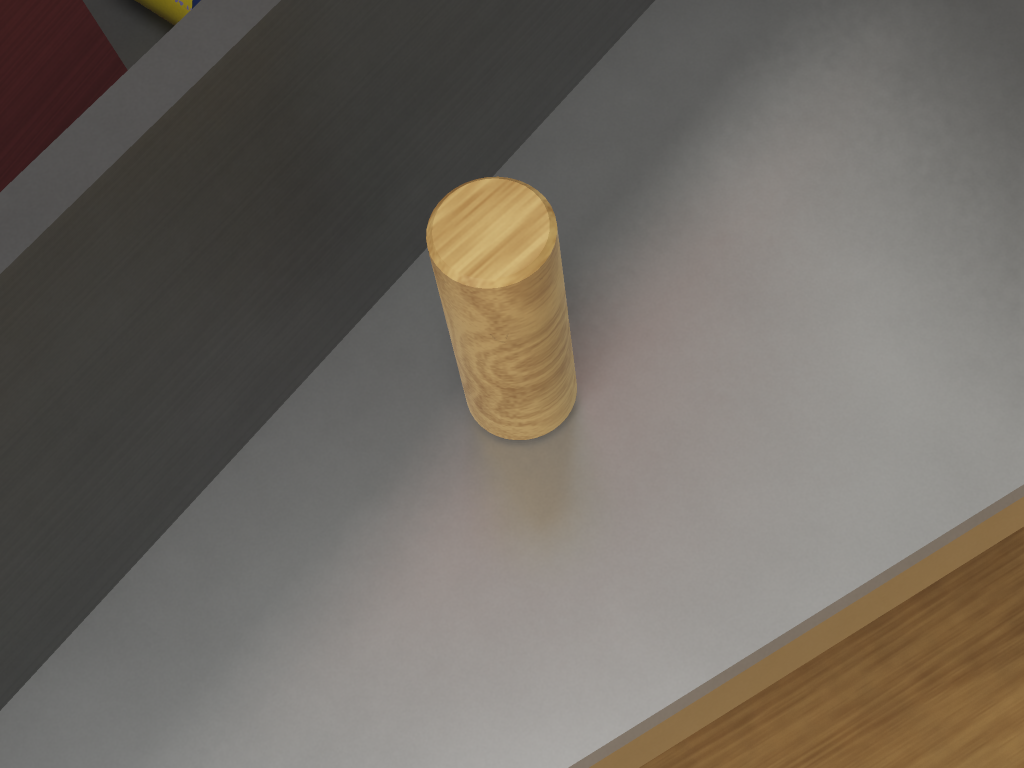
[request] What's the z-distance of pixel (215, 733) from the camera?
[reply] Around 39.8 cm.
[request] Estimate the distance from the camera to the cylinder at (505, 304).
[reply] Around 36.4 cm.
[request] Depth ordering question: pixel (545, 542) in front of pixel (176, 173) relative to the camera? Write 1 for yes and 0 for no.
[reply] 0
[request] Figure out whether pixel (930, 505) or pixel (234, 44) is nearer the camera.
[reply] Pixel (234, 44).
[request] How much is the distance from the cylinder at (505, 304) to pixel (472, 89)?
[reply] Around 8.4 cm.
[request] Could you estimate how far pixel (947, 31) is from the camera?
[reply] Around 47.0 cm.
